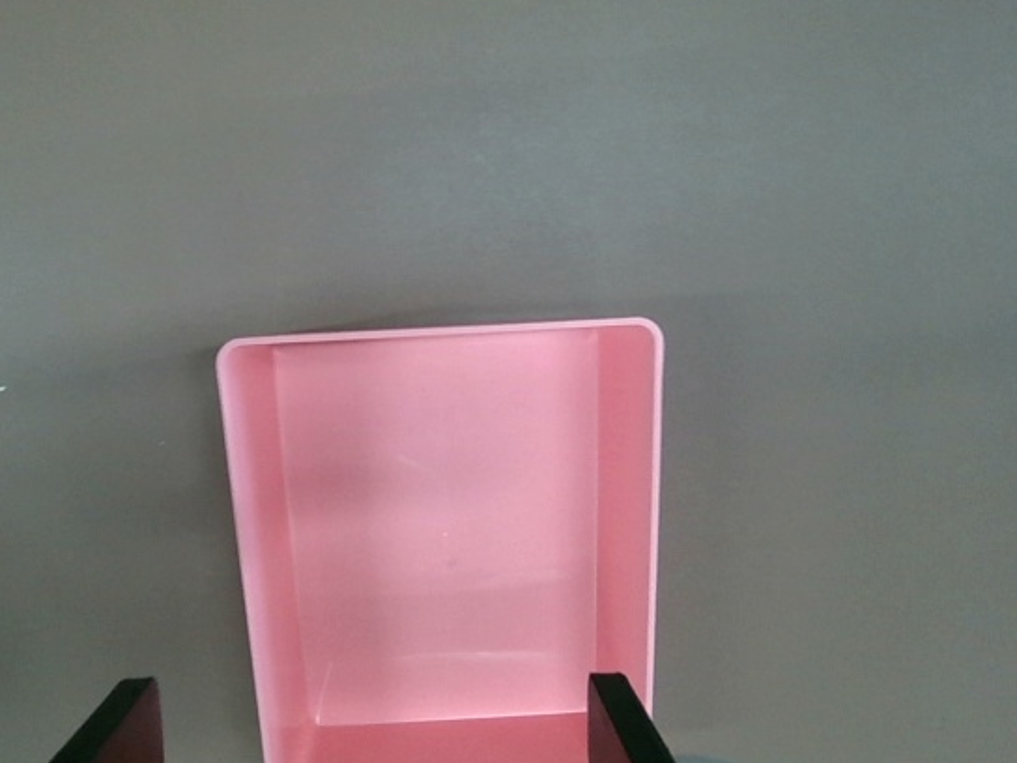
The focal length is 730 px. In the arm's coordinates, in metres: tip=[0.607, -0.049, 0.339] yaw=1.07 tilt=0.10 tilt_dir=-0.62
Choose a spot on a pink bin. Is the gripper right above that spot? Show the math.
Pink bin: pixel (445, 487)
Going straight down, the gripper lands at: (408, 403)
Error right in the image ≈ 0.026 m
Error up in the image ≈ -0.061 m
Image right, in the arm's axes = (cos(yaw), sin(yaw)) = (cos(1.07), sin(1.07)) = (0.480, 0.877)
Image up, in the arm's axes = (-sin(yaw), cos(yaw)) = (-0.877, 0.480)
Move = error right × image right + error up × image up = 0.026 × (0.480, 0.877) + (-0.061) × (-0.877, 0.480) = (0.066, -0.006) m
Target = tip + move = (0.607, -0.049) + (0.066, -0.006) = (0.673, -0.055) m
Distance to move = √(0.066² + (-0.006)²) = 0.066 m
Lined up (within 0.02 m)? 0.066 ≥ 0.02, so no
